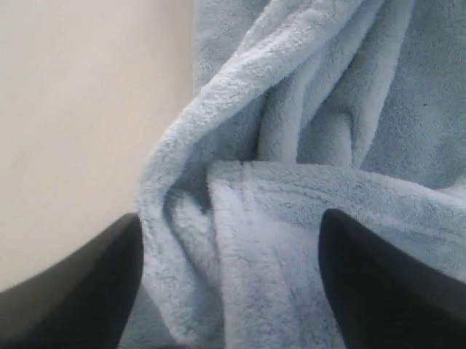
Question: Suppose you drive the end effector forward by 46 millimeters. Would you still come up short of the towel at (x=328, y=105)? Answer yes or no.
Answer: yes

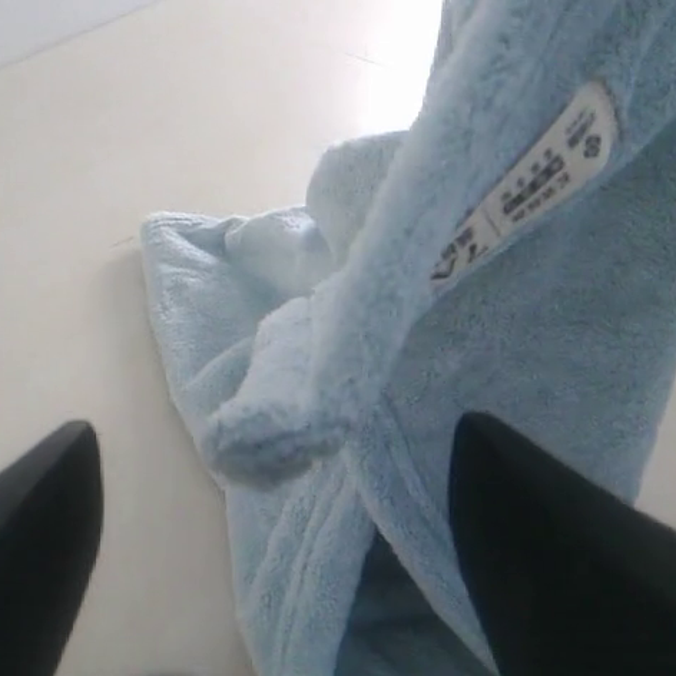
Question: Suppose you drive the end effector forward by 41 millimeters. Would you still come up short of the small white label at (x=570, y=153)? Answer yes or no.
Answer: yes

